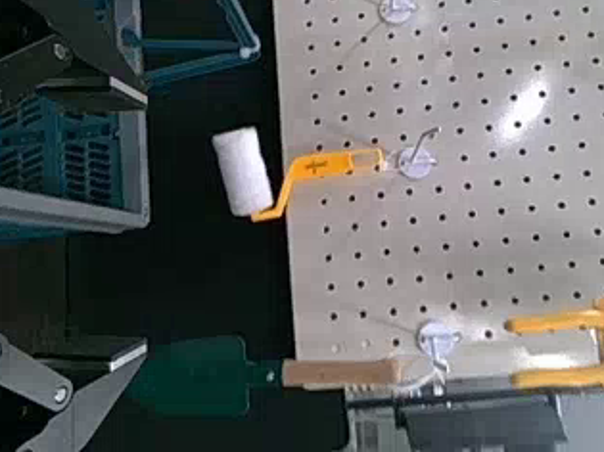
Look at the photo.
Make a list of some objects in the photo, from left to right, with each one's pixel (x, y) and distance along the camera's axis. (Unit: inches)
green trowel: [213, 376]; 12.9 in
paint roller: [246, 179]; 15.5 in
metal hook: [436, 339]; 15.3 in

